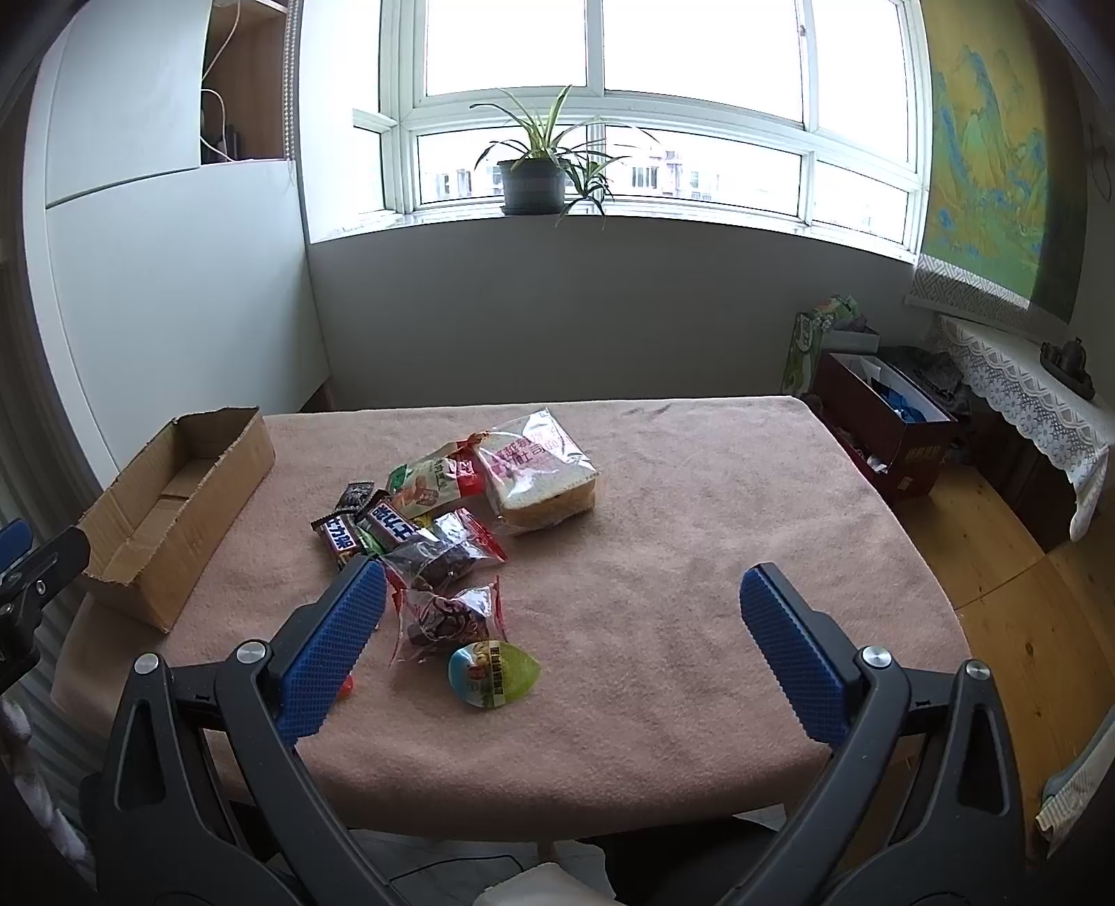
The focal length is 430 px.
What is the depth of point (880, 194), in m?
1.331
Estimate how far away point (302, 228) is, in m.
0.722
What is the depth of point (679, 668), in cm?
22.6
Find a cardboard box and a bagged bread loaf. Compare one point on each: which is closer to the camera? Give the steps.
Cardboard box: pixel (911, 451), depth ≈ 59.1 cm
Bagged bread loaf: pixel (540, 476), depth ≈ 33.9 cm
Comparison: 33.9 < 59.1
Answer: bagged bread loaf
